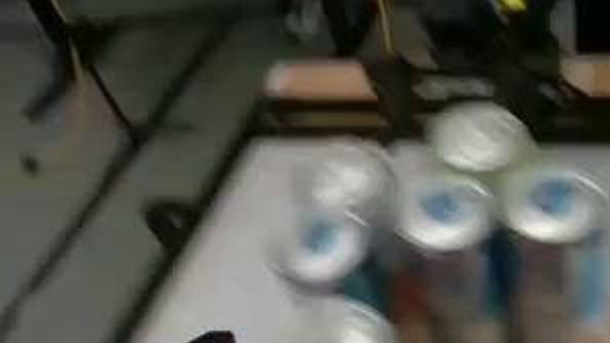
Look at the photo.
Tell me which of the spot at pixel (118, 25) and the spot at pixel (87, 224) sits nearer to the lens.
the spot at pixel (87, 224)
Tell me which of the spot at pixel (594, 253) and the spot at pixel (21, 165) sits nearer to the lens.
the spot at pixel (594, 253)
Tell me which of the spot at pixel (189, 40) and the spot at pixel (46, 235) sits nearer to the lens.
the spot at pixel (46, 235)
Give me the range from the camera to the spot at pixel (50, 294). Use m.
2.19m
